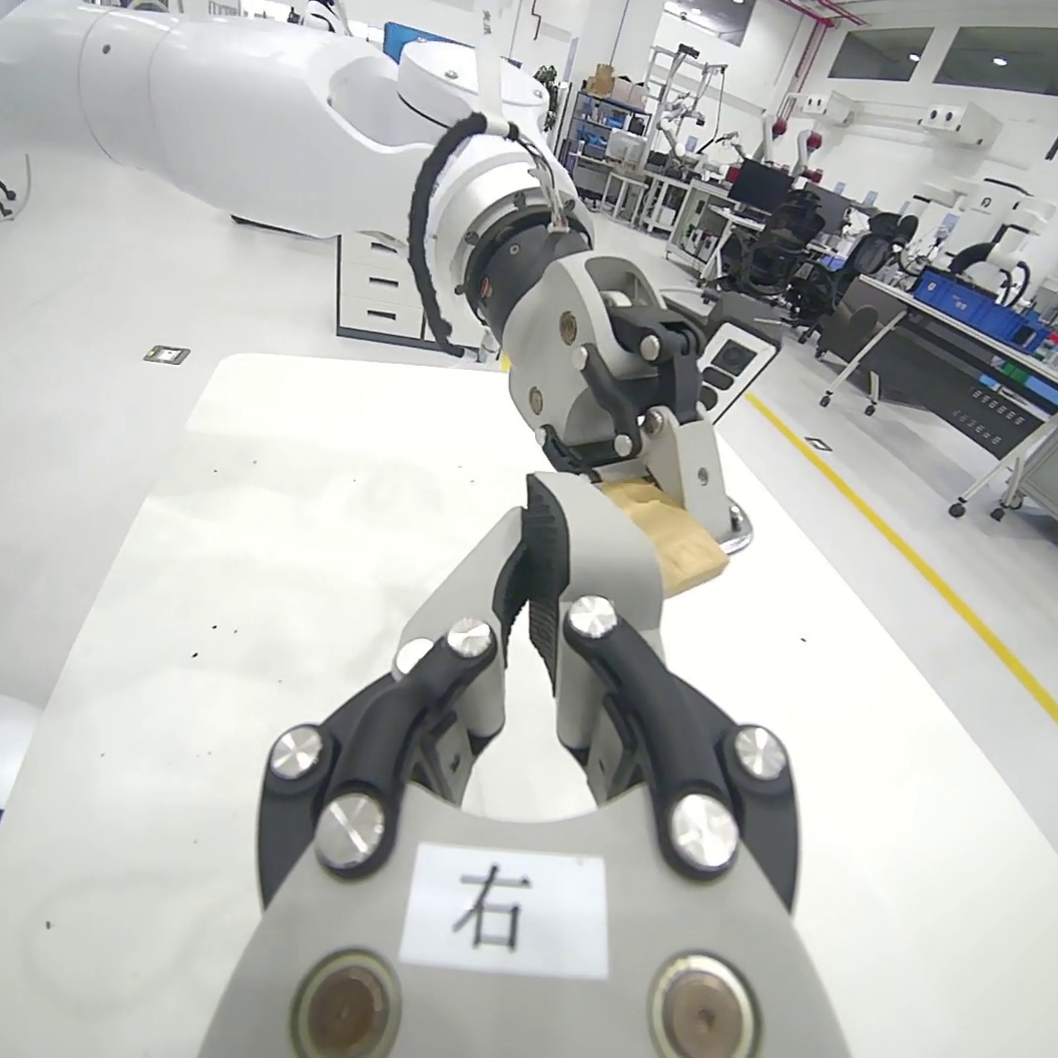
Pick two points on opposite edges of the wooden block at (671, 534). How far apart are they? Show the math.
Actual size ≈ 4.0 cm
Edges: (637, 479), (701, 583)
Size in the image = √((701 − 637)² + (583 − 479)²) = 122 px
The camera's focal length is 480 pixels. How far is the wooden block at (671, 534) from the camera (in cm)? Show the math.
Depth = focal length × actual size / size in the image = 480 × 4.0 / 122 = 15.7 cm
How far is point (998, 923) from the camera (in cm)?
24.0
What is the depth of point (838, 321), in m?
3.465
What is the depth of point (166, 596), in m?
0.303
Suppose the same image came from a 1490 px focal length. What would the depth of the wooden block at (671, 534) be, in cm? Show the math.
Depth = focal length × actual size / size in the image = 1490 × 4.0 / 122 = 48.9 cm
